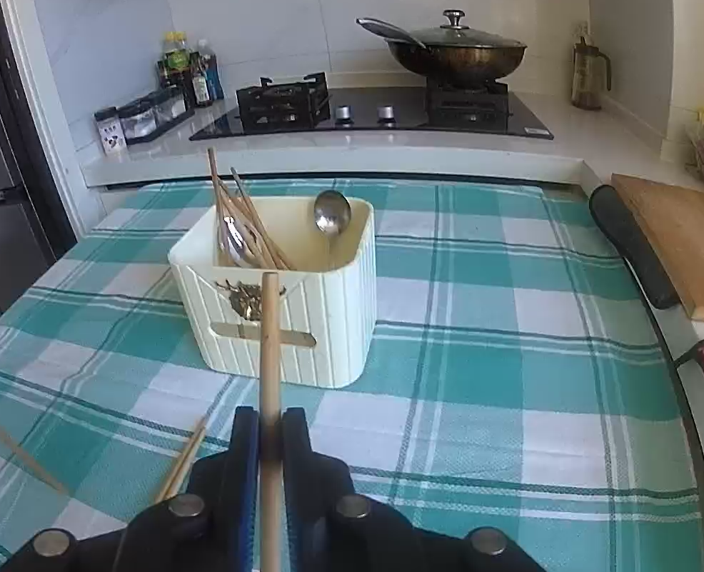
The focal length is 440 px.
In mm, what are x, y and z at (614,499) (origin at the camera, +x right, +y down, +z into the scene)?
(215, 158, 269)

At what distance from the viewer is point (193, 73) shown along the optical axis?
111.9 cm

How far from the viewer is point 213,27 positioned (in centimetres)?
113.1

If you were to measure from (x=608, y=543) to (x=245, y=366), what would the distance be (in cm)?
34.8

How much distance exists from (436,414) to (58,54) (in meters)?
0.99

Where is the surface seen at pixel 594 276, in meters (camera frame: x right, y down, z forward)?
(0.310, -0.014, 0.496)

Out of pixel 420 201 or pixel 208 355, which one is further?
pixel 420 201

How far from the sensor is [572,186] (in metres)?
0.70

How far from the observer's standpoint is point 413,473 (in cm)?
31.1

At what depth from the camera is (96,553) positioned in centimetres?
5.5

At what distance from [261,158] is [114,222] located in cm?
29.5

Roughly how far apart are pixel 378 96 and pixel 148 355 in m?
0.88

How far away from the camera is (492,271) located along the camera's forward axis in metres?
0.52

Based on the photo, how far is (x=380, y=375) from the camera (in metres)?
0.40

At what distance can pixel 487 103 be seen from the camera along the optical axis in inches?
33.61

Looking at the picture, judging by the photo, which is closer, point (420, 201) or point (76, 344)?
point (76, 344)

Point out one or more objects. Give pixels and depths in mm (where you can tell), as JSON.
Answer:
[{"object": "black stovetop", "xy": [375, 116], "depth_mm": 872}, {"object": "longer pale wooden chopstick", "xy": [269, 416]}]

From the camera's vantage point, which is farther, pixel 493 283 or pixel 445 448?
pixel 493 283
